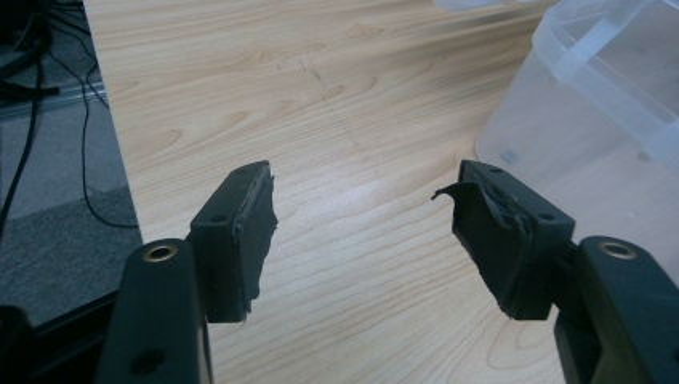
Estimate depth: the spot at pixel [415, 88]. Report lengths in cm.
~30.3 centimeters.
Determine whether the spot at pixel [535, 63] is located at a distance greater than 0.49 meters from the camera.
No.
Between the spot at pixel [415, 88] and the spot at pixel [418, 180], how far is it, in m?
~0.099 meters.
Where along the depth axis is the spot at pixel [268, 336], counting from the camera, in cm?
~18.1 centimeters.
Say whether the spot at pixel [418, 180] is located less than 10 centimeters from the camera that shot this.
No.
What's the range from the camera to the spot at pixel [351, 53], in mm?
~321 millimeters.
